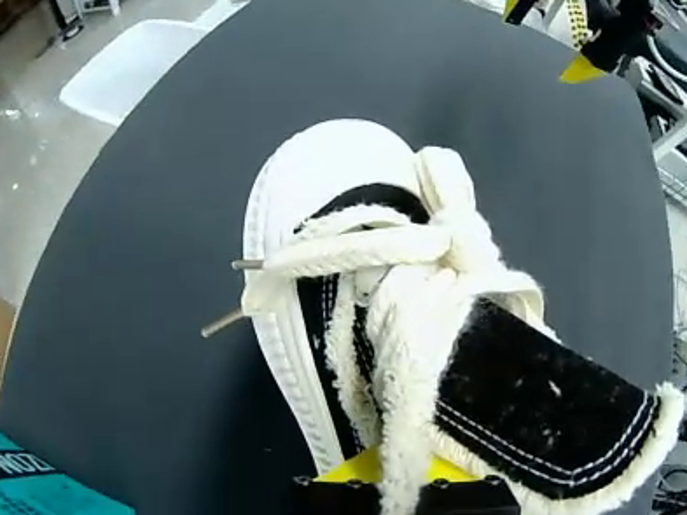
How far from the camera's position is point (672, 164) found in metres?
1.159

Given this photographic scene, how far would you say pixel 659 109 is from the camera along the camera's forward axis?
4.419ft

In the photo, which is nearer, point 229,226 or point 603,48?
point 603,48

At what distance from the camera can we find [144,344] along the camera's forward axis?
27.8 cm

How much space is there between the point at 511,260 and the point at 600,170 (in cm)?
21.1

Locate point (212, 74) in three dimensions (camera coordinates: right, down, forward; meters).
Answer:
(-0.171, -0.235, 0.408)

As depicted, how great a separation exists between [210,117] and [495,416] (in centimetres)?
39.8

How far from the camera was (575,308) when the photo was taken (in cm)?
29.8

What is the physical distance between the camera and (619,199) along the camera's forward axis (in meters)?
0.358

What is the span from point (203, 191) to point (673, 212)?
2.101 metres

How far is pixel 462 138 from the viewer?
37.1cm

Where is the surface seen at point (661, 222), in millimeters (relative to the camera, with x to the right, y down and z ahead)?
(410, -66, 352)

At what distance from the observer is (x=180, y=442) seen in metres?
0.248

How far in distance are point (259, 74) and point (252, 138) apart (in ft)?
0.365

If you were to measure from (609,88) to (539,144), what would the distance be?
28.6 cm

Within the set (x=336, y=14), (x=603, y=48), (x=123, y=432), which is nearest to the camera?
(x=603, y=48)

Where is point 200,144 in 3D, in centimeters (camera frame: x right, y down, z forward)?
(-15.3, -12.3, 35.9)

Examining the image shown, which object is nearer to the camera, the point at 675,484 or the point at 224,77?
the point at 224,77

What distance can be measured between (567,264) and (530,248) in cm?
4.4

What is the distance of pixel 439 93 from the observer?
400 millimetres

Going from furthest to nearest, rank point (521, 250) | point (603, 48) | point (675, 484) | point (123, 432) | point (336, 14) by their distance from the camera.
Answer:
1. point (675, 484)
2. point (336, 14)
3. point (521, 250)
4. point (123, 432)
5. point (603, 48)

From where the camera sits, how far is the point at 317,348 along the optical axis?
127 millimetres

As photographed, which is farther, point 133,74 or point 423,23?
point 133,74
